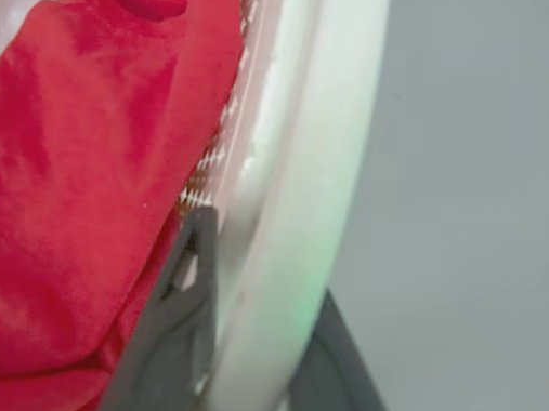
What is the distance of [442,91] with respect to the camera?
0.837 feet

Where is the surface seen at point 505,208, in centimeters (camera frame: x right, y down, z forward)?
(10.7, 0.1, 25.9)

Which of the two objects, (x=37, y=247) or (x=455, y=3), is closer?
(x=37, y=247)

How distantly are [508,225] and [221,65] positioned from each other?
0.556 ft

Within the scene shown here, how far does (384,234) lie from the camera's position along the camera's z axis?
251 millimetres

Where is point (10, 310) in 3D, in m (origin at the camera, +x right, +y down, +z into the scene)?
(-0.073, 0.029, 0.142)

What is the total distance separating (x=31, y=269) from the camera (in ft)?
0.494

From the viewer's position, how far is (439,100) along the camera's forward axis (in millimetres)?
255

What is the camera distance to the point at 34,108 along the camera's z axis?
170 millimetres

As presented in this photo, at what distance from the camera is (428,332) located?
0.253m

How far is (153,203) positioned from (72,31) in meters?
0.076

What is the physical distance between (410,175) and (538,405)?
11.9 cm

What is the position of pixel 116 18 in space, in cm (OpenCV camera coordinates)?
(-5.8, -6.9, 19.0)

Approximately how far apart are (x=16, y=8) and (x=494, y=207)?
220 mm

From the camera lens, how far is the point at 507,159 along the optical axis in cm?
25.9

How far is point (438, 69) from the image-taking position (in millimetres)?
255

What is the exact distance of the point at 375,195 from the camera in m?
0.250

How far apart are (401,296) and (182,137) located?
146 mm

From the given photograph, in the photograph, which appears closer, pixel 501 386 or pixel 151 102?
pixel 151 102
